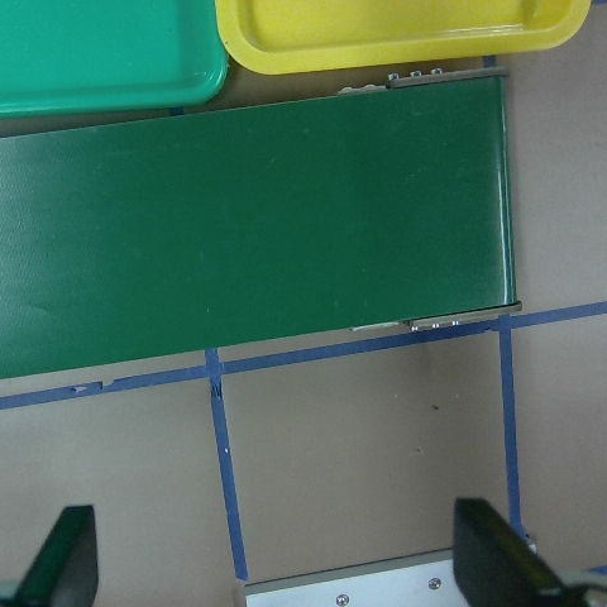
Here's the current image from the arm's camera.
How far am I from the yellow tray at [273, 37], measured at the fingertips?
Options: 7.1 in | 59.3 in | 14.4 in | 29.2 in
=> 14.4 in
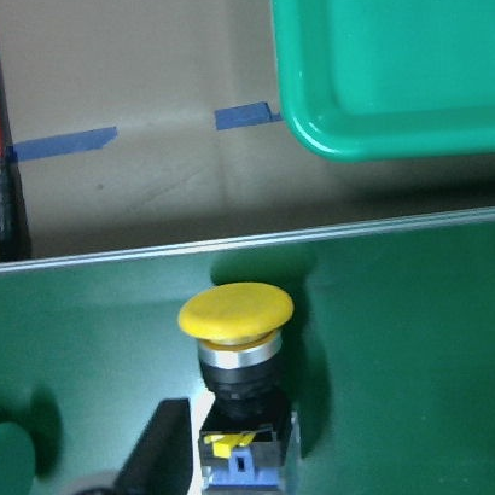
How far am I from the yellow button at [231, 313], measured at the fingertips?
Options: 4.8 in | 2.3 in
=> 2.3 in
